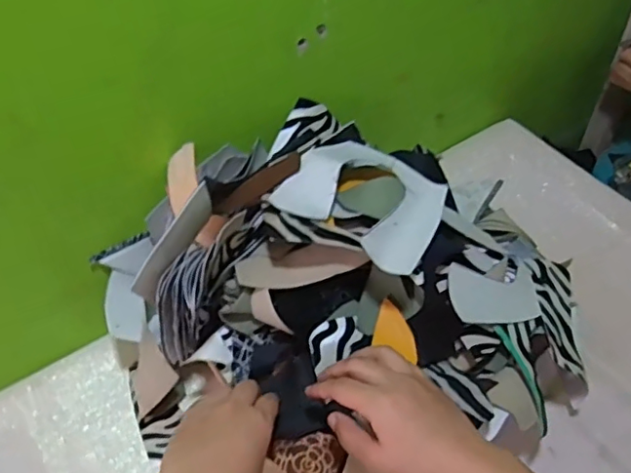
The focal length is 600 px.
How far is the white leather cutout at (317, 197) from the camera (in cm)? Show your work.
Opposite edges: (300, 158), (434, 235)
True size ~ 13.8 cm
Size in the image = sqrt((434 - 300)**2 + (235 - 158)**2) = 155 px
Distance = focal length * true size / size in the image = 600 * 13.8 / 155 = 53.4 cm
